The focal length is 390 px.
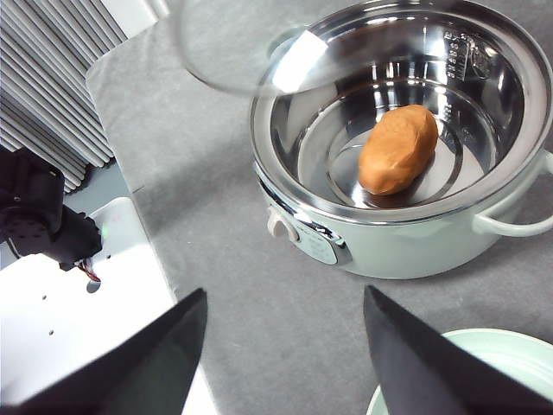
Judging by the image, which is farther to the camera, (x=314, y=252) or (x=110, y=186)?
(x=110, y=186)

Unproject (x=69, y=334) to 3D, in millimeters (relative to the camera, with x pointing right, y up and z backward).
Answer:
(-247, -147, -453)

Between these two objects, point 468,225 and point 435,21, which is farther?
point 435,21

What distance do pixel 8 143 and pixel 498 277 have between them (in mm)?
1545

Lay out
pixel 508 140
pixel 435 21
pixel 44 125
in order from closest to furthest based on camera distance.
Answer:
pixel 508 140, pixel 435 21, pixel 44 125

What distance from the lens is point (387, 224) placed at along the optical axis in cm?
27.1

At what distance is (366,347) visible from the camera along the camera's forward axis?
36.2 cm

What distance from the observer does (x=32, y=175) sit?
1.322 ft

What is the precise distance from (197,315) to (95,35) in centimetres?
145.9

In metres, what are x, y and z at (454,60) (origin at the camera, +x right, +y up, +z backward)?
(0.154, 0.132, -0.357)

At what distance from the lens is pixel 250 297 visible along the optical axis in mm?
414

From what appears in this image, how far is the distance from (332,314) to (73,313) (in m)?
0.308

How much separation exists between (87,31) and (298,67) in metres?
1.186

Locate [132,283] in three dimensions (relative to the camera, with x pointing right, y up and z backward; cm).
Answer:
(-17.8, -9.0, -46.2)

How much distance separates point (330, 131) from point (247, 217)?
0.138 m

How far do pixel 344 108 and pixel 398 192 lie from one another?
12.3 cm

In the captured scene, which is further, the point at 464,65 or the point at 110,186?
the point at 110,186

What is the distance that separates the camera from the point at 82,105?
56.28 inches

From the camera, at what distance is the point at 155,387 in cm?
8.4

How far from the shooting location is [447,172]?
38.1cm

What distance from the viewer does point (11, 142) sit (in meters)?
1.360

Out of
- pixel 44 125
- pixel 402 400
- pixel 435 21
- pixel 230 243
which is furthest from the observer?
pixel 44 125

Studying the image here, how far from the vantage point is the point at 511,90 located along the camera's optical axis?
1.026 ft
